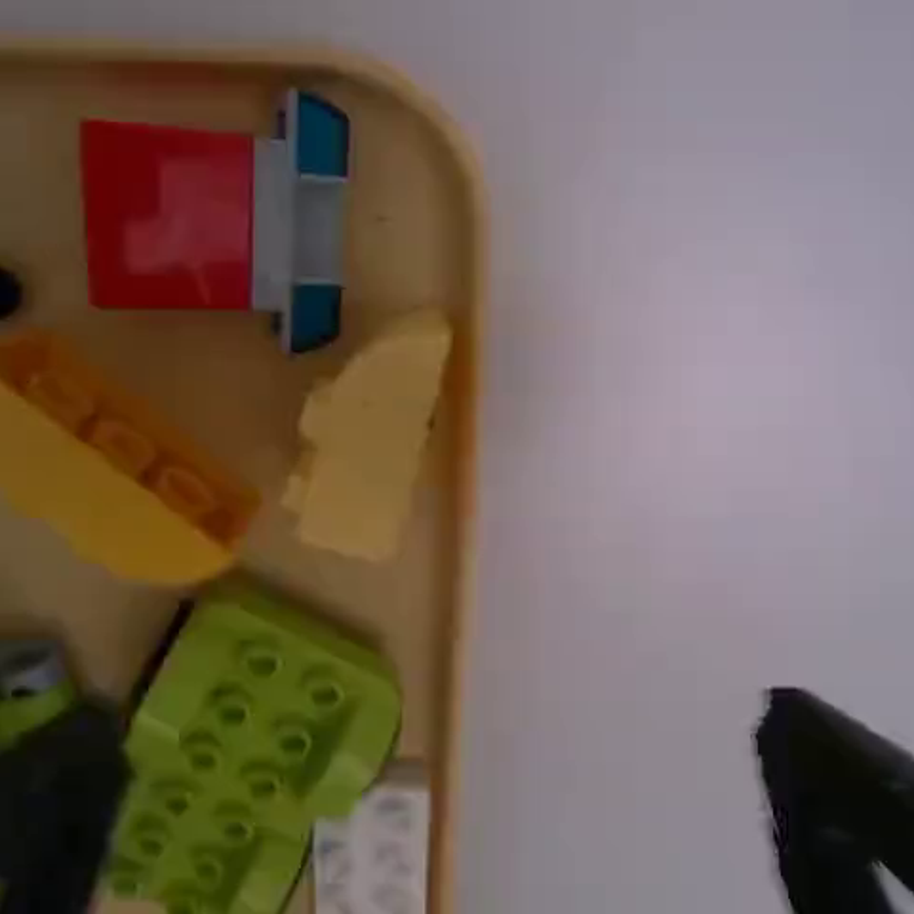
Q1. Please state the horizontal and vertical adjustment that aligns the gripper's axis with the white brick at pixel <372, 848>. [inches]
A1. 0.7 inches left, then 4.3 inches down.

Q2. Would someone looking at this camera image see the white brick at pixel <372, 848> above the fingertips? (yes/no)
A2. No.

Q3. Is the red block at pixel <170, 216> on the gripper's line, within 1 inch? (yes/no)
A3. No.

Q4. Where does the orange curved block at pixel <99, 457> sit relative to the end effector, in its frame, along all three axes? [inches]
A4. 2.5 inches left, then 0.5 inches up, then 2.2 inches forward.

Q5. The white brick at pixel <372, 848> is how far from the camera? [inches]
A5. 7.9 inches.

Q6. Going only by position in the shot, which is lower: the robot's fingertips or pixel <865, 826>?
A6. Pixel <865, 826>.

